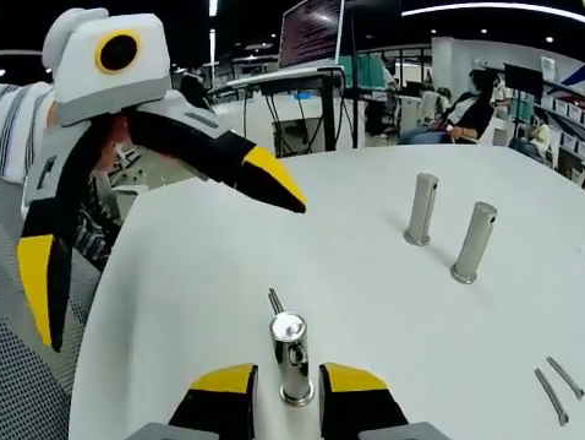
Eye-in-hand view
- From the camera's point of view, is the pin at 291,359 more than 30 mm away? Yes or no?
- yes
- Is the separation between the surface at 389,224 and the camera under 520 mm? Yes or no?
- yes
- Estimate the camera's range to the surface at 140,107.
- 142 mm or so.
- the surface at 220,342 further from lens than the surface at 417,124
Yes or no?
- no
